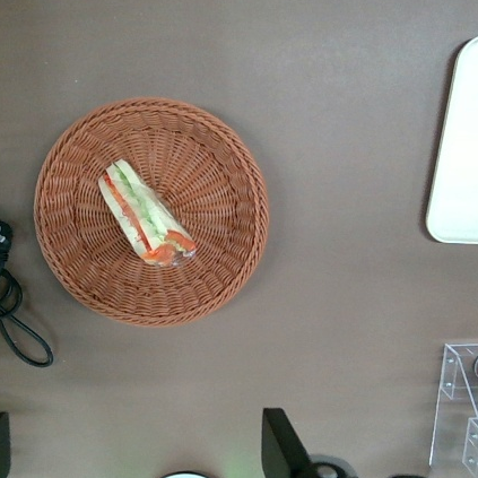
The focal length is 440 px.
Prompt: Stitching this image onto the left end of a panorama, would the sandwich sit nearer the stitch line than the far edge?
[1] yes
[2] no
Response: [2]

Prompt: If you cut the picture in two and binned the half without the sandwich, which half, right or left, did you bin?
[1] left
[2] right
Response: [2]

